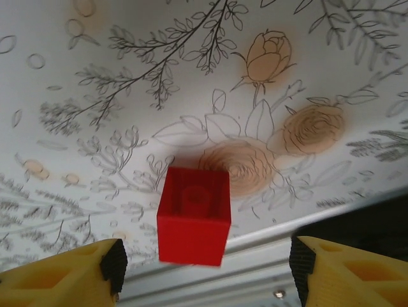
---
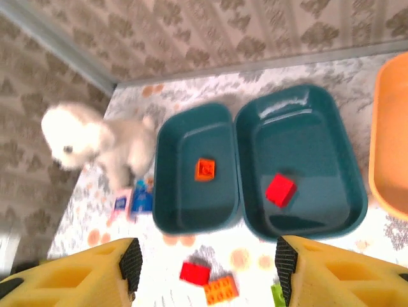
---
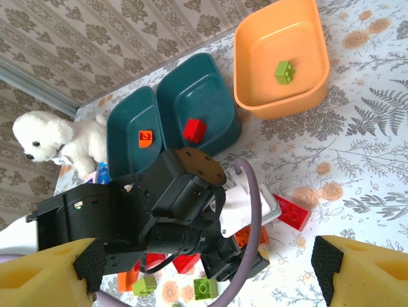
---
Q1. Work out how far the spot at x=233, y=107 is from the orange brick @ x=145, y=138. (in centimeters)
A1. Approximately 26.5 cm.

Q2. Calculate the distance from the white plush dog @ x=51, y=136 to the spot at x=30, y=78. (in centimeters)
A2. Approximately 39.9 cm.

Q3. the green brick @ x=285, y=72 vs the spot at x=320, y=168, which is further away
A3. The green brick @ x=285, y=72.

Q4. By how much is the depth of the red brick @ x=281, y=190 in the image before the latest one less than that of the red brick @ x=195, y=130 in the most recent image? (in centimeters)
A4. 13.5 cm.

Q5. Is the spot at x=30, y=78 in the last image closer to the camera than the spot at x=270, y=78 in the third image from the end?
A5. No.

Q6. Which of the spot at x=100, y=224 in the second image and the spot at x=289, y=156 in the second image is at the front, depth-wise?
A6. The spot at x=289, y=156 in the second image.

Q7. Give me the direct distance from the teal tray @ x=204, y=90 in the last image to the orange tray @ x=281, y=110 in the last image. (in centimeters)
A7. Approximately 23.2 cm.

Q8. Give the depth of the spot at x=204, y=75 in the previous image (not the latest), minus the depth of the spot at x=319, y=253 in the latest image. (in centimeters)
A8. 53.6 cm.

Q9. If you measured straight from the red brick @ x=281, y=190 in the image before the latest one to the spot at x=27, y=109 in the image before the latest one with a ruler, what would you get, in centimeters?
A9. Approximately 65.0 cm.

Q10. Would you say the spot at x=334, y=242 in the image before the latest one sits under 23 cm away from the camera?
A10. No.

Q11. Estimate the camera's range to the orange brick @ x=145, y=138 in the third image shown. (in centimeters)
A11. Approximately 61.9 cm.

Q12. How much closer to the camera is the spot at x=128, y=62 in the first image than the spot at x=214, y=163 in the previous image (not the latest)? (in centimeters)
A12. 39.4 cm.

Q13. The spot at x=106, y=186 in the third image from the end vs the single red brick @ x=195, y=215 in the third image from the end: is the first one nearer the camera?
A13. No.

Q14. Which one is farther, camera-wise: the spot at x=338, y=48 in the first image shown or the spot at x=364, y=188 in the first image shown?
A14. The spot at x=364, y=188 in the first image shown.

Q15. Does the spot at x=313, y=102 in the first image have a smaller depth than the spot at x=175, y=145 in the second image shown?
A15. Yes.

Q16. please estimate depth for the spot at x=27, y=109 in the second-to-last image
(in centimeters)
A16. Approximately 63.4 cm.

